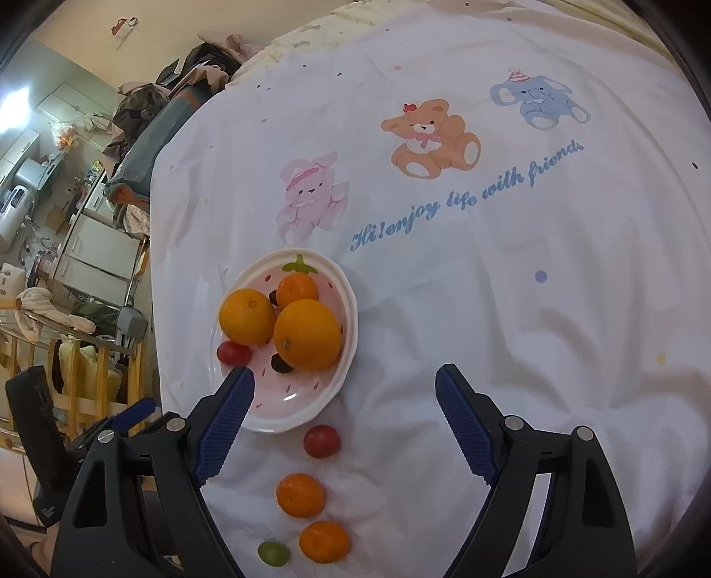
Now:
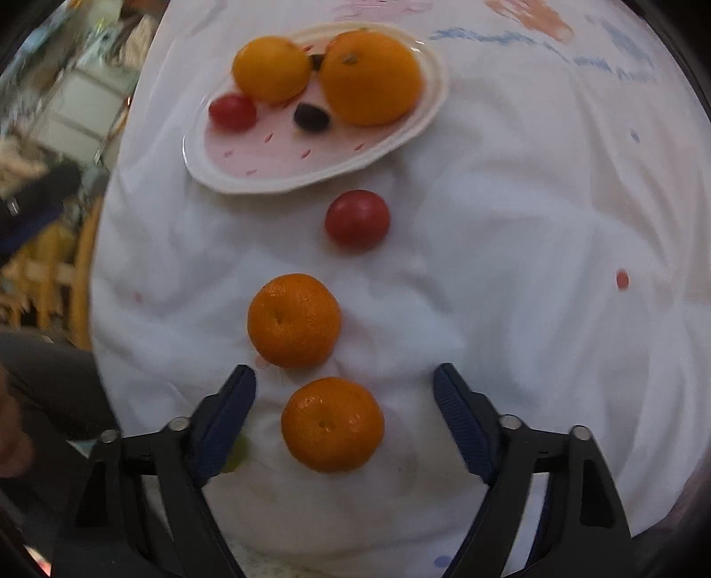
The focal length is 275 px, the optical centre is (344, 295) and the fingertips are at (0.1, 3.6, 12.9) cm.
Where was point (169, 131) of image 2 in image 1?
[194, 355]
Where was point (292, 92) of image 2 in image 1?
[266, 336]
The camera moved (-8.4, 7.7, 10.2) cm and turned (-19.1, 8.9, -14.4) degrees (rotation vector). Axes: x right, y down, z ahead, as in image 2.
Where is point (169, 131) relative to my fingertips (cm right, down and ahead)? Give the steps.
In image 1: (194, 355)
Lens distortion: too large to triangulate
Depth ≈ 18.9 cm
Right of the camera ≈ -16.9 cm
Down from the camera ≈ -15.9 cm
Offset = (right, down, depth) - fingertips = (-16.9, -15.9, 18.9) - (0.1, 3.6, 12.9) = (-17.0, -19.5, 6.0) cm
Would closing now pinch that exact spot? no
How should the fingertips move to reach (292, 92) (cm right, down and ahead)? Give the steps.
In image 1: (266, 336)
Lens distortion: too large to triangulate
Depth ≈ 16.2 cm
Right of the camera ≈ -3.9 cm
Down from the camera ≈ -15.3 cm
Offset = (right, down, depth) - fingertips = (-3.9, -15.3, 16.2) - (0.1, 3.6, 12.9) = (-4.0, -18.9, 3.3) cm
Would closing now pinch that exact spot? no
